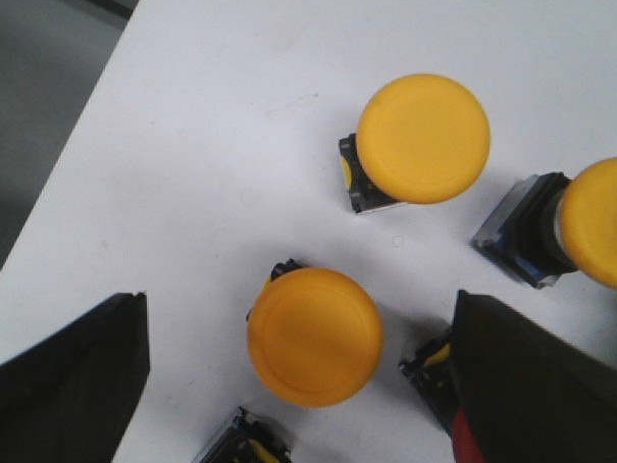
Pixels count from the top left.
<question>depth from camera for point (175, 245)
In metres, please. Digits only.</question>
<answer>0.219</answer>
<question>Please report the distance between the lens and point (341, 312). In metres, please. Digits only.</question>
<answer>0.143</answer>
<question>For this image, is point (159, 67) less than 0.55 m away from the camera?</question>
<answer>Yes.</answer>
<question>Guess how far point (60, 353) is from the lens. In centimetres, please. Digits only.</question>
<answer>8.0</answer>
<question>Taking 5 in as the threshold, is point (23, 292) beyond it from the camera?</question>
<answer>Yes.</answer>
